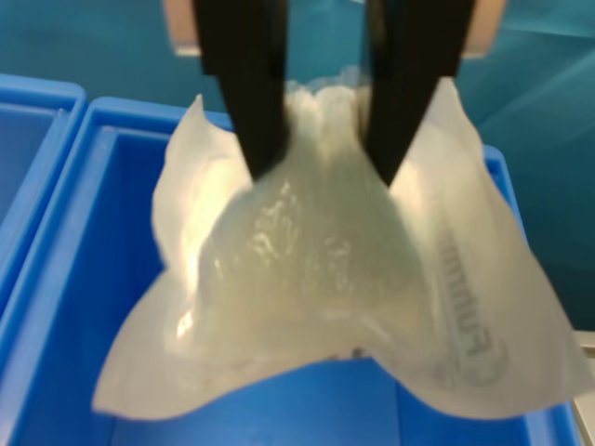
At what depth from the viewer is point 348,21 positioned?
0.383m

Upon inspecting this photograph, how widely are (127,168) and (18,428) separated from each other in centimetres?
10.5

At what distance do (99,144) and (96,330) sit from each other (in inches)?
2.54

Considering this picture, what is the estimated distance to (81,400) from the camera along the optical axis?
18.9 centimetres

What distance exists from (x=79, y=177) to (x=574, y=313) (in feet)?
1.777

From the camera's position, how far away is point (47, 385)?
0.154 meters

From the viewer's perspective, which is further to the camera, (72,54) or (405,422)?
(72,54)

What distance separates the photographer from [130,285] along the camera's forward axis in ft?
0.818

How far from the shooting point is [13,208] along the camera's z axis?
0.579ft

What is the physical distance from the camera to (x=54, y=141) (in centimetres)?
19.5

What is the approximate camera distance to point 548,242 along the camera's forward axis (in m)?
0.513

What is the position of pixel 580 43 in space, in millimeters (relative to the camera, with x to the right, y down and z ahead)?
(182, -116, 376)

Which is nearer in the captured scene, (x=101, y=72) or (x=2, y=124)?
(x=2, y=124)

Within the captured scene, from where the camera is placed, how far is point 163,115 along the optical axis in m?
0.206

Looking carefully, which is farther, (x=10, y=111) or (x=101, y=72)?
(x=101, y=72)

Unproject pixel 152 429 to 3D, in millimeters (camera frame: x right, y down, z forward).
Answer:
(-65, 92, 255)

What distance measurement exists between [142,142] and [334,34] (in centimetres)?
22.1
